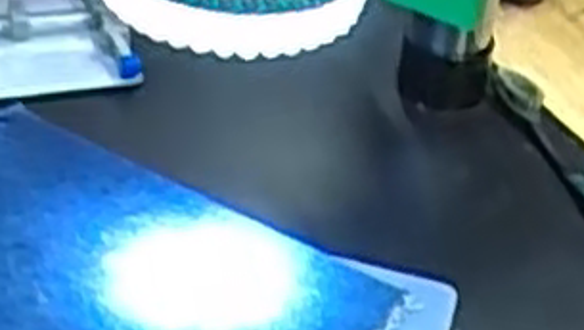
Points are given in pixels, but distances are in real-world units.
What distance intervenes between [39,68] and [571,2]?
0.855 ft

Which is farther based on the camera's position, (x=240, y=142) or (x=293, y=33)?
(x=240, y=142)

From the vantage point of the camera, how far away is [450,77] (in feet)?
1.689

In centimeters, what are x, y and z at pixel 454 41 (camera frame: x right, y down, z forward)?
(6.0, -4.6, 49.2)

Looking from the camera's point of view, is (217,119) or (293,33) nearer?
(293,33)

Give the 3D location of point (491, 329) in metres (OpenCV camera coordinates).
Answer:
(0.064, 0.053, 0.426)

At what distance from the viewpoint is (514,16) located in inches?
24.58

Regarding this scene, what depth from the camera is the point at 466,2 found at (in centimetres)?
43.7

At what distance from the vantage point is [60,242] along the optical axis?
1.420 feet

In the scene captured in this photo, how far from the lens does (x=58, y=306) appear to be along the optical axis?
0.410 meters

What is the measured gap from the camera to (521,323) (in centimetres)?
42.8

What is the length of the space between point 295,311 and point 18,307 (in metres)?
0.083

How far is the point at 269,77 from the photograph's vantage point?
480 millimetres

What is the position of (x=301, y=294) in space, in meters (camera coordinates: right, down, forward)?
(0.003, 0.041, 0.423)

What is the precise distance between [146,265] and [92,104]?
94 mm

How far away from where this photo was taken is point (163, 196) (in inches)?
17.90

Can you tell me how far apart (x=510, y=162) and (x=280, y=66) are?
0.303 ft

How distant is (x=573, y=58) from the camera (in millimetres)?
600

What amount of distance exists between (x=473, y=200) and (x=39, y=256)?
15.2cm

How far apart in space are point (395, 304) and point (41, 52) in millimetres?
181
